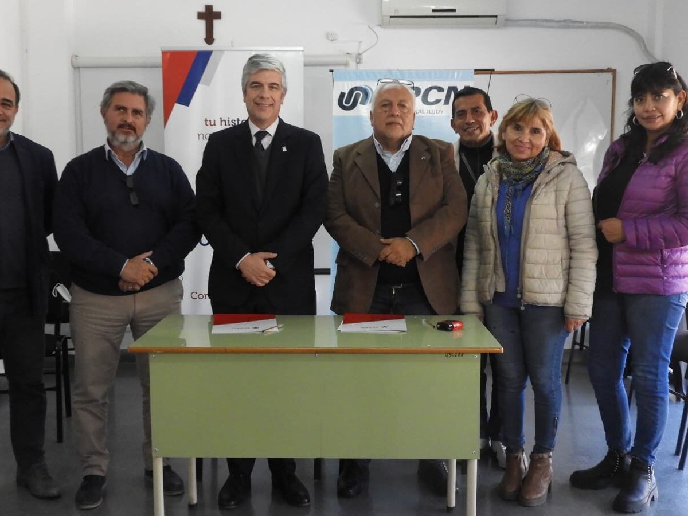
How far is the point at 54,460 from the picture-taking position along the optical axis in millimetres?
3199

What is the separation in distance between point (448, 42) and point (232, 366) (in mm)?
3670

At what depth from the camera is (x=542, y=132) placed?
2.61 metres

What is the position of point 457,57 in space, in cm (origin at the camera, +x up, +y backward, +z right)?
(152, -514, 85)

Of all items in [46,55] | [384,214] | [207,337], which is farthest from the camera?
[46,55]

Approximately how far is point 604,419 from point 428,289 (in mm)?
937

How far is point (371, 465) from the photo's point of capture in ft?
10.4

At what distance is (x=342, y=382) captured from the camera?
2.31 m

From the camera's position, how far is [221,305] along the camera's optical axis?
2.73m

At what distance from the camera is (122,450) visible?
333 centimetres

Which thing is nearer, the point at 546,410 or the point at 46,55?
the point at 546,410

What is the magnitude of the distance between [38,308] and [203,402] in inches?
35.5

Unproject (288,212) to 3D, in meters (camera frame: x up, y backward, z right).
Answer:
(0.18, -2.68, -0.22)

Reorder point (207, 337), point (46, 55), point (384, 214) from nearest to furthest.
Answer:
point (207, 337)
point (384, 214)
point (46, 55)

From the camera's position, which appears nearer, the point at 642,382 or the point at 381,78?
the point at 642,382

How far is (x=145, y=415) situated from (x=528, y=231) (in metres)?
1.72

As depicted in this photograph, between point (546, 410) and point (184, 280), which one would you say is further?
point (184, 280)

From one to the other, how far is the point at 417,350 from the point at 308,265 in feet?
2.39

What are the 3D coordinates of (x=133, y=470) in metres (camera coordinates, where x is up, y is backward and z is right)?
(-0.99, -3.08, -0.97)

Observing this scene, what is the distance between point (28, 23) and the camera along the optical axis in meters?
4.71

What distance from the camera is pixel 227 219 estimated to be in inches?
106

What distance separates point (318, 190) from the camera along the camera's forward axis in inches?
107

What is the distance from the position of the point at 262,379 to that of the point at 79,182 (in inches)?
45.0
